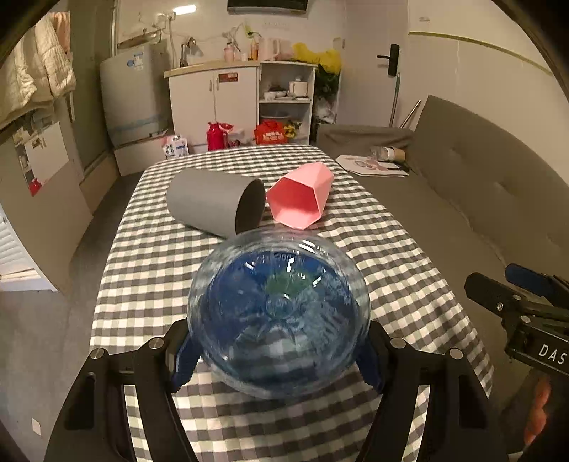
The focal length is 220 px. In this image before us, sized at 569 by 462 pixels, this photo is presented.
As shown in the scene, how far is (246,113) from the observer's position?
155.3cm

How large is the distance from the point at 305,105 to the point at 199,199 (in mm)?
2007

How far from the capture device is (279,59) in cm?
138.3

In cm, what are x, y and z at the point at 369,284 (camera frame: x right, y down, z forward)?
(9.5, 4.2, 20.7)

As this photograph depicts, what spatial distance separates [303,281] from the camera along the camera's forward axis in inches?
3.59

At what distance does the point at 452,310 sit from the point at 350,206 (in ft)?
0.666

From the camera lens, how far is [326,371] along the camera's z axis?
75 millimetres

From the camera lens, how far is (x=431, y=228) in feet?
2.004

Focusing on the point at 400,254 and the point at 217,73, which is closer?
the point at 400,254

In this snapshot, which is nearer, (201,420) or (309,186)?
(201,420)

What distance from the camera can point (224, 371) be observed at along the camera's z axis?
0.076 meters

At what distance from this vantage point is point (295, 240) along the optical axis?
100mm

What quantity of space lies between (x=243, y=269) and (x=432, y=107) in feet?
4.066

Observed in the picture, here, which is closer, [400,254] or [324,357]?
[324,357]

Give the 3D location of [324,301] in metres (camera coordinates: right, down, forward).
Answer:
(0.020, 0.024, 0.087)

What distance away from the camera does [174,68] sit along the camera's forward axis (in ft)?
4.327

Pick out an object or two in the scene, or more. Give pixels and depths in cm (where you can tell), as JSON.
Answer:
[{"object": "clear plastic bottle", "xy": [279, 320]}, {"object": "grey cup", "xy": [210, 202], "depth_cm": 20.8}, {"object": "checkered table", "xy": [149, 263], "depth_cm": 21.7}, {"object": "pink faceted cup", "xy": [302, 198], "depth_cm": 25.7}]

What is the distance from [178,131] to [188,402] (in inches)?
74.62
